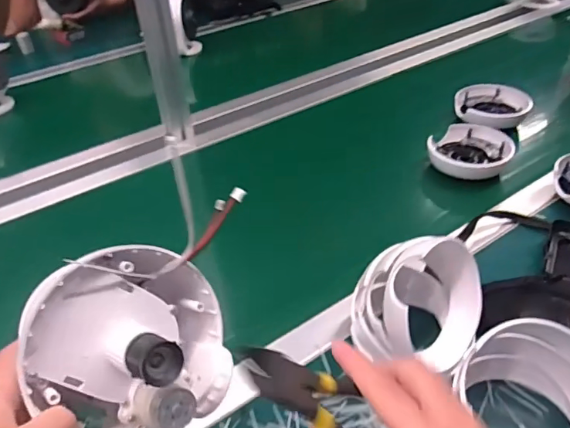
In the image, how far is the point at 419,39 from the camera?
1.181 meters

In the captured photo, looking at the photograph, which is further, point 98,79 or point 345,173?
point 98,79

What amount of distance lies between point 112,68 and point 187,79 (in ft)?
1.961

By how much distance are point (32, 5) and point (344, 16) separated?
1.181m

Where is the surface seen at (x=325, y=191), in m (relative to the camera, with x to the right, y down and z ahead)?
(0.098, -0.053, 1.156)

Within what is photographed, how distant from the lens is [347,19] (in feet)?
6.248

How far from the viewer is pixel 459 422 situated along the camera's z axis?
9.11 inches

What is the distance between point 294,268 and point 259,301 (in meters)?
0.115

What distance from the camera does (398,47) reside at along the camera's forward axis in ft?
3.688

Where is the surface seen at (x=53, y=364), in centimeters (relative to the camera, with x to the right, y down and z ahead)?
(-12.5, 8.1, 25.4)

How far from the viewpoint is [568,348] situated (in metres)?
0.401

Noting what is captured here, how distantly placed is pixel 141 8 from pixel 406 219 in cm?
73.7

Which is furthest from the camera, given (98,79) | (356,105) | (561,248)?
(98,79)

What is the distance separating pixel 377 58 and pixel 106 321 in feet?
3.149

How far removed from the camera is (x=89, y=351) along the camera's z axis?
268 millimetres

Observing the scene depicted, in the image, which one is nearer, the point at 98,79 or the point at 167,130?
the point at 167,130

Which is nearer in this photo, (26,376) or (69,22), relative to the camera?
(26,376)

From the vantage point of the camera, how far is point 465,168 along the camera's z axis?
0.724 m

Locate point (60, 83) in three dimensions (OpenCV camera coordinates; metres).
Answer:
(-0.753, -0.437, 1.585)

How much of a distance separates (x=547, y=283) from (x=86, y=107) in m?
1.609

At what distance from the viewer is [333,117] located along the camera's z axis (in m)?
1.124

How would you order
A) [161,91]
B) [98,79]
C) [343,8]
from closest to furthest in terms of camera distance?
[161,91], [98,79], [343,8]

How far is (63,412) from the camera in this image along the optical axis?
0.240m
